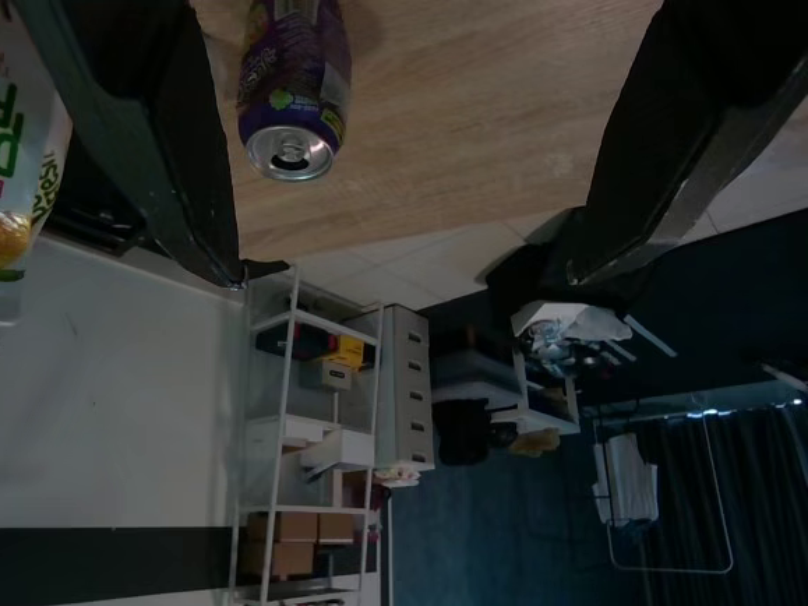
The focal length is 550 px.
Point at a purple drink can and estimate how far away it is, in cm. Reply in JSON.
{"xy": [297, 63], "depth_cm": 29.9}
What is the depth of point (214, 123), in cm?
8.6
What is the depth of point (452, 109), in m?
0.446
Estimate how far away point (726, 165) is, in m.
0.070
